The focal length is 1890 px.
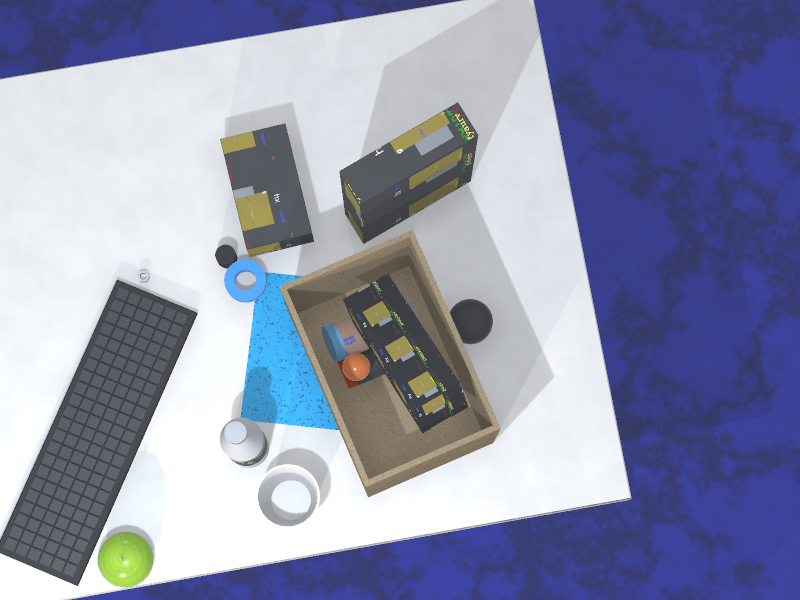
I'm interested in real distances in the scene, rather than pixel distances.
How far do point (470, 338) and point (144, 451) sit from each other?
0.507 meters

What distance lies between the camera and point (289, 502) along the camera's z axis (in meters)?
2.767

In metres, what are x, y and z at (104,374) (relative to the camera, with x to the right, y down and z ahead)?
(-0.435, 0.110, 2.785)

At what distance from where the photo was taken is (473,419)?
2787 millimetres

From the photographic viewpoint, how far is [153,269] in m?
2.828

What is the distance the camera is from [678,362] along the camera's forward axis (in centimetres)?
349.0

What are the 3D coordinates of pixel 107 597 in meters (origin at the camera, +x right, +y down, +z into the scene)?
(-0.528, 0.537, 3.418)

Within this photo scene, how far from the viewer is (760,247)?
3526mm

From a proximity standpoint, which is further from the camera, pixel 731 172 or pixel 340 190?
pixel 731 172

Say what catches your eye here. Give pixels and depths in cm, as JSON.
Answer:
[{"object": "cap", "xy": [225, 256], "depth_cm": 280.1}]

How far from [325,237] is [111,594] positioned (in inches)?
37.32

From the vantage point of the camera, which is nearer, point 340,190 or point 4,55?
point 340,190

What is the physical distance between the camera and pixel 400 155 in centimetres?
257.2

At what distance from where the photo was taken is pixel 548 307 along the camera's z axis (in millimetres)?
2819

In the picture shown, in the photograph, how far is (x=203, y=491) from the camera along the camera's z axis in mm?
2773

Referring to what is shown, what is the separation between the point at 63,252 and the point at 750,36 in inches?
57.48

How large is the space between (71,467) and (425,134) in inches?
28.37

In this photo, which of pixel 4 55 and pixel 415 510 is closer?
pixel 415 510
